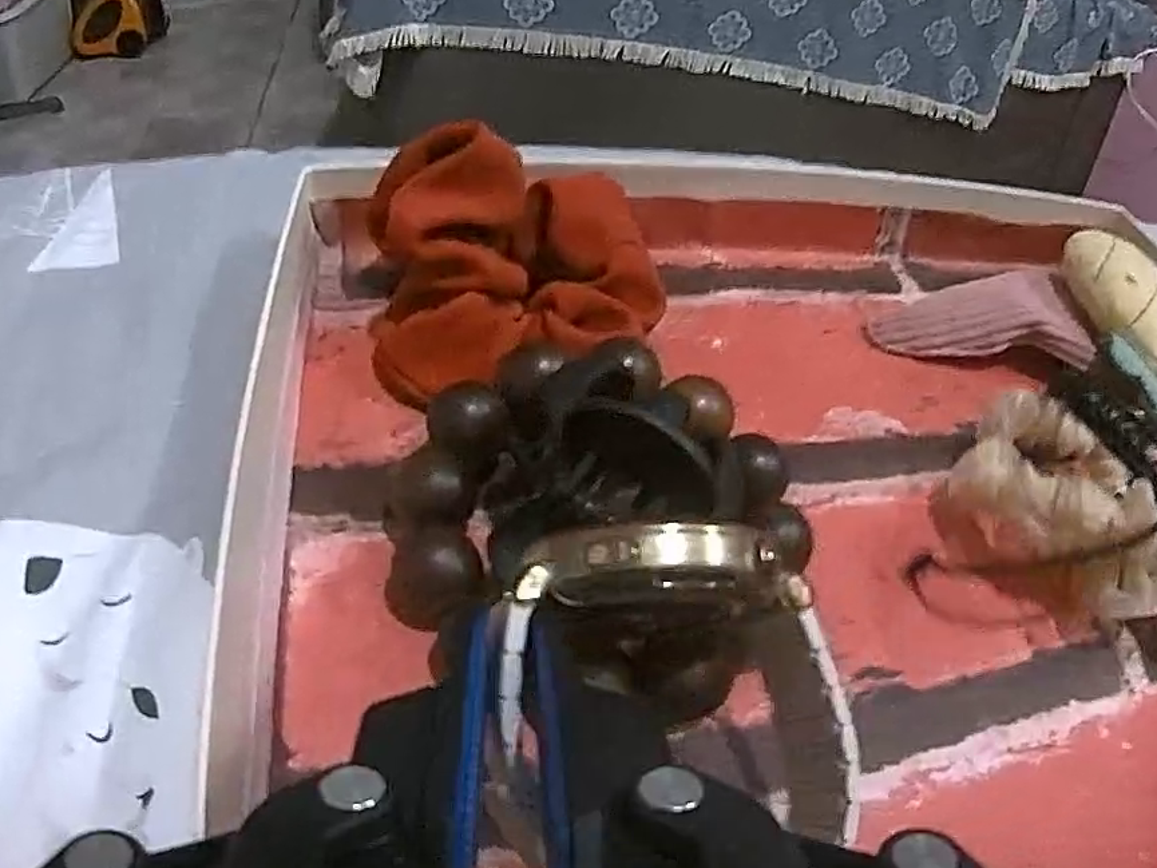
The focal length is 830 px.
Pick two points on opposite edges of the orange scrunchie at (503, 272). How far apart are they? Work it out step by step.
True size: about 7.6 cm
Edge pixels: (385, 282), (631, 202)
Apparent size = sqrt((631 - 385)^2 + (282 - 202)^2) = 259 px
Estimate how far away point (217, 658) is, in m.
0.13
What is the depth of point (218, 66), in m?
2.40
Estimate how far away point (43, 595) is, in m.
0.16
